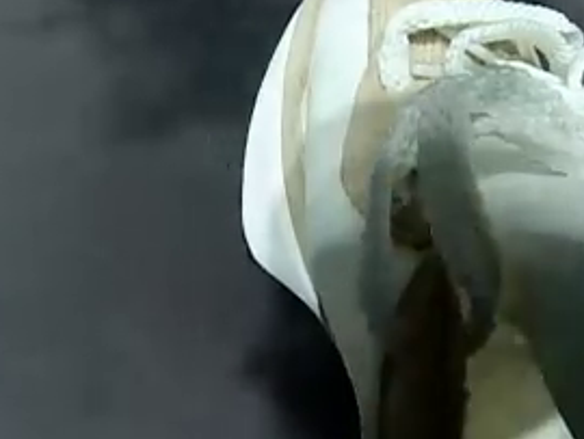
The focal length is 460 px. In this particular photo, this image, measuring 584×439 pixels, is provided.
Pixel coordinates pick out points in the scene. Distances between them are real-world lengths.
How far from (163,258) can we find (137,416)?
0.271 feet

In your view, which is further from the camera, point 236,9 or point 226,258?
point 236,9

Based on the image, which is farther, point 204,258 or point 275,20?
point 275,20

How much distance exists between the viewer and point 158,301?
0.225 m

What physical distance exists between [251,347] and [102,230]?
10.5cm

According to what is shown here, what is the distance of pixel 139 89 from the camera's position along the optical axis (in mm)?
252

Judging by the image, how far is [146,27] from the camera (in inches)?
10.29

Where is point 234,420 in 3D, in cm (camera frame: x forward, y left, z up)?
(20.7, 3.2, -9.5)

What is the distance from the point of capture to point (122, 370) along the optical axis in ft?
0.729

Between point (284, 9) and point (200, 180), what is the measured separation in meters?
0.107

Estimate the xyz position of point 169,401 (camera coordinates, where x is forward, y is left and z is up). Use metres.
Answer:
(0.215, 0.066, -0.088)

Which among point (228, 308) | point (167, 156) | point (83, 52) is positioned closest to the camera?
point (228, 308)

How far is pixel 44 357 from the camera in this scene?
0.763ft

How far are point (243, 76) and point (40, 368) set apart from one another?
0.200 m

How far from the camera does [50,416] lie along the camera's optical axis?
0.742 feet

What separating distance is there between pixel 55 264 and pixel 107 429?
94mm

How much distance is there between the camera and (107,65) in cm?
26.1

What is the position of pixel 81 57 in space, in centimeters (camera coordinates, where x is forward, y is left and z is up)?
(26.7, 14.5, 10.7)

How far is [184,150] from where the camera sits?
0.238 m

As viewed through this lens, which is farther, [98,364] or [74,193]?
[74,193]

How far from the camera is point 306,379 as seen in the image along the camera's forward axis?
0.205 meters

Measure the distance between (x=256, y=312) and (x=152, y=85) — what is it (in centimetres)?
14.2

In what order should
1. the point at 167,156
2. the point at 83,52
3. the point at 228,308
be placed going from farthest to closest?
the point at 83,52 > the point at 167,156 > the point at 228,308
